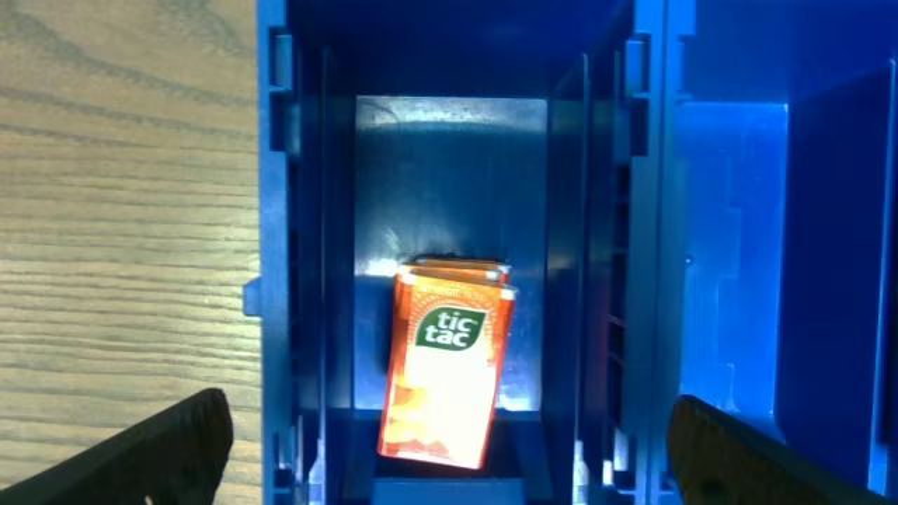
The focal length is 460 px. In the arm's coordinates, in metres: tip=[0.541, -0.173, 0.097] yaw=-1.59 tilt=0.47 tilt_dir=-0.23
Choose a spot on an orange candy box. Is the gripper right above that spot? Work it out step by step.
Orange candy box: at (446, 368)
Where the gripper would land: (433, 364)
Offset right in the picture ≈ 0.004 m
Offset up in the picture ≈ -0.001 m
Picture right, in the arm's axes = (cos(yaw), sin(yaw)) = (cos(-1.59), sin(-1.59)) = (-0.019, -1.000)
Picture up, in the arm's axes = (-sin(yaw), cos(yaw)) = (1.000, -0.019)
Move = offset right × picture right + offset up × picture up = 0.004 × (-0.019, -1.000) + (-0.001) × (1.000, -0.019) = (-0.001, -0.004) m
Target = tip + move = (0.541, -0.173) + (-0.001, -0.004) = (0.540, -0.177) m
Length of the move = √((-0.001)² + (-0.004)²) = 0.004 m
Lined up (within 0.02 m)? 0.004 < 0.02, so yes
